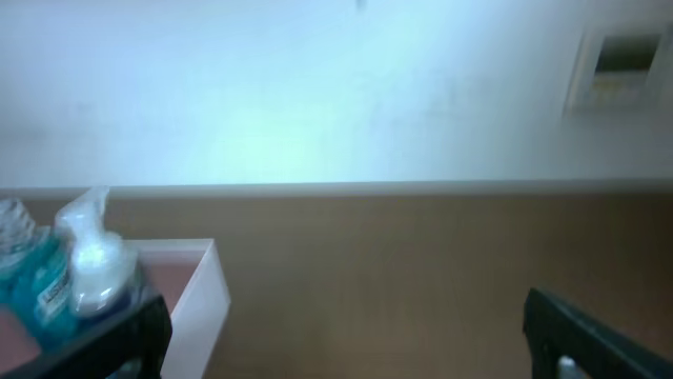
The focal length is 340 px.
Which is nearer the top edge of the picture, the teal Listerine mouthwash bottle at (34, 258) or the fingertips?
the teal Listerine mouthwash bottle at (34, 258)
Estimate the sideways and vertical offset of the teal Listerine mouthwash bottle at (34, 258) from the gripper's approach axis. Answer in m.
left by 0.267 m and down by 0.110 m
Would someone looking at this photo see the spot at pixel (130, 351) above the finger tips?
no
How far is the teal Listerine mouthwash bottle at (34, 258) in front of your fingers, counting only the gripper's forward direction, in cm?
17.4 cm
